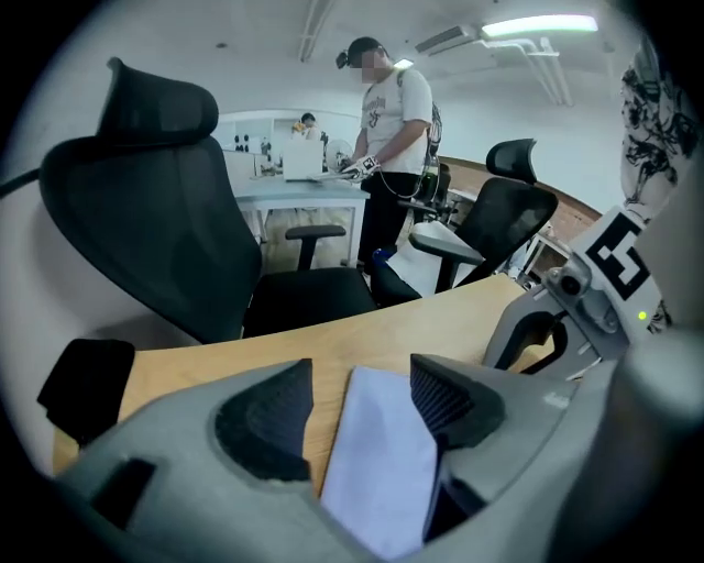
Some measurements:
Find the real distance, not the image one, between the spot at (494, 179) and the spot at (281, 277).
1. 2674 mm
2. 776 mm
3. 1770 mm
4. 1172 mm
4
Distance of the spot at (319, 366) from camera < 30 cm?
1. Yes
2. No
1
